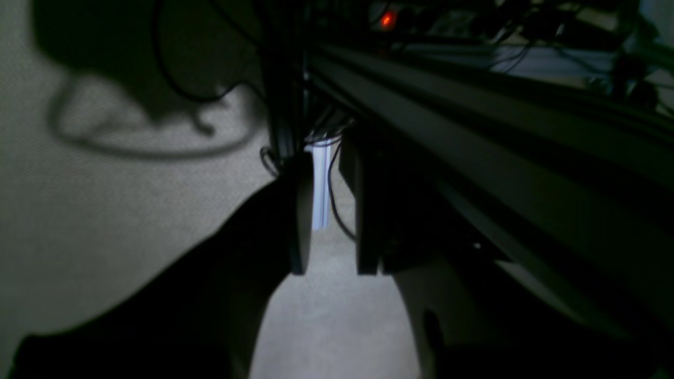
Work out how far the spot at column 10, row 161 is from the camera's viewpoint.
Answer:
Roughly 38.7 centimeters.
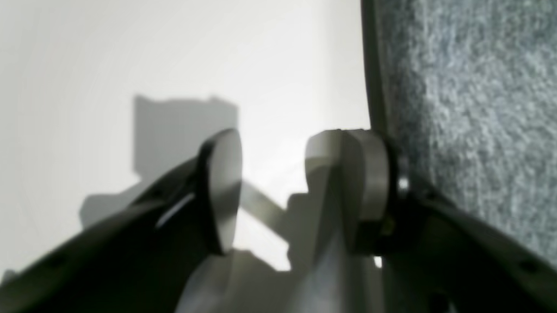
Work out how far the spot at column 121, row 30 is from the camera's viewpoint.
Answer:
Roughly 12.9 centimeters.
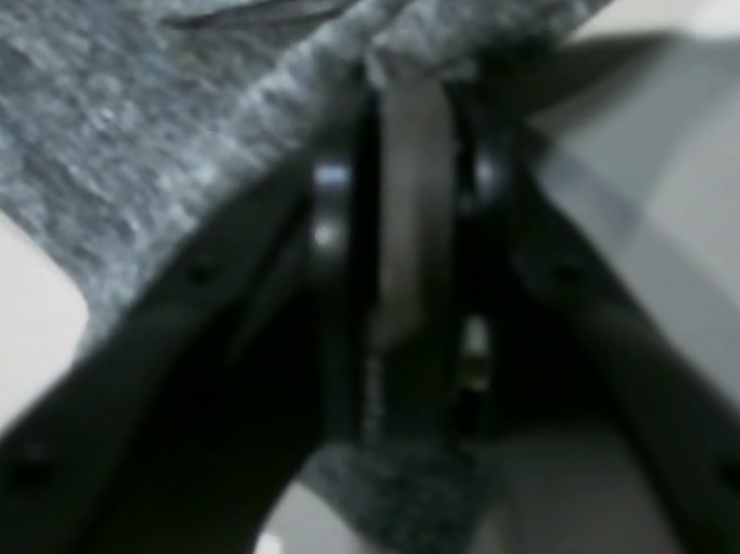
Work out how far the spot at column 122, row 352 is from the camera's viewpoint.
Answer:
Roughly 7.7 centimeters.
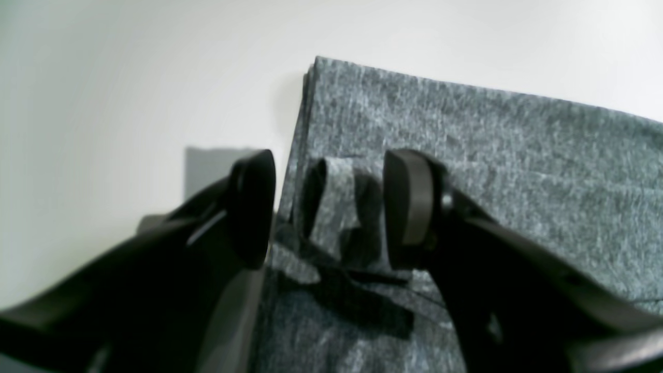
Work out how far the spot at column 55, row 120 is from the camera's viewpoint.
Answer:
Roughly 15.8 centimeters.
